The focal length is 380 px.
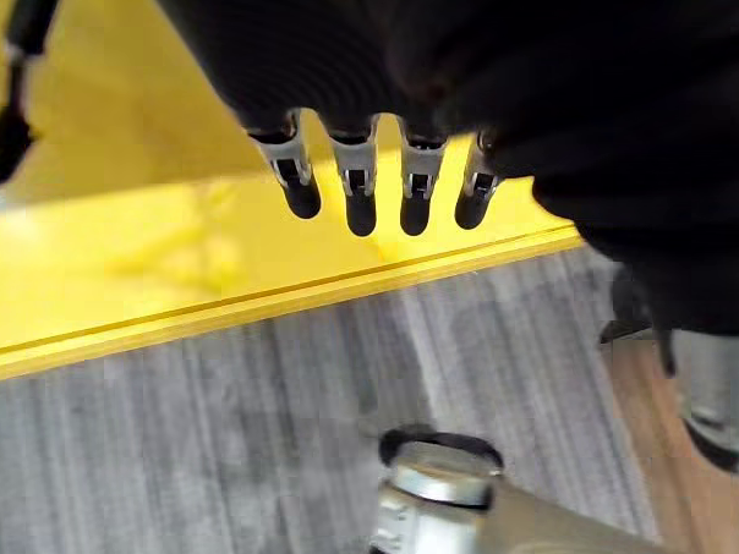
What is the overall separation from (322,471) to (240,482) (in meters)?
0.112

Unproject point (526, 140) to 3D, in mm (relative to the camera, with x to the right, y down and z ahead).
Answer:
(28, -24, 67)

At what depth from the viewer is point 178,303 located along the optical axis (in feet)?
1.227

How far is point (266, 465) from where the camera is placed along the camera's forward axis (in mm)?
530

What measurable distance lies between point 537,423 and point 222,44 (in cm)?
65.1

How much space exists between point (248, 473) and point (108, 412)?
20.8cm

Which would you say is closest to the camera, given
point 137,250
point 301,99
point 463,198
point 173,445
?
point 301,99

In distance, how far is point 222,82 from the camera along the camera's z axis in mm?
85

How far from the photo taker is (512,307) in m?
0.636

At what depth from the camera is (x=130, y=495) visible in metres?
0.499

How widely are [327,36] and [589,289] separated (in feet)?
2.348

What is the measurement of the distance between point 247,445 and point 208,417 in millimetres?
68

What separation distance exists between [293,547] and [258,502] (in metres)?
0.077

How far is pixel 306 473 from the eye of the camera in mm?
533

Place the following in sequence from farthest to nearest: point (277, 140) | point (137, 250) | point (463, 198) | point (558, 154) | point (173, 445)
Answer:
point (173, 445)
point (137, 250)
point (463, 198)
point (277, 140)
point (558, 154)

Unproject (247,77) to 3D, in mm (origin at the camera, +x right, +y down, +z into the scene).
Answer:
(-24, -40, 81)

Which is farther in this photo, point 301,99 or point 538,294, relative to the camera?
point 538,294

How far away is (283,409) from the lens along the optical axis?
0.553 metres

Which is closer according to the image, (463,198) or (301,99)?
(301,99)

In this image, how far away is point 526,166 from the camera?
2.90 inches

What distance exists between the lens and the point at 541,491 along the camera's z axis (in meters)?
0.558

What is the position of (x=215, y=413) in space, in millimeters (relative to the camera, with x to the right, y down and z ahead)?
(-218, 196, 541)

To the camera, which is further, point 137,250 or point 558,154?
point 137,250
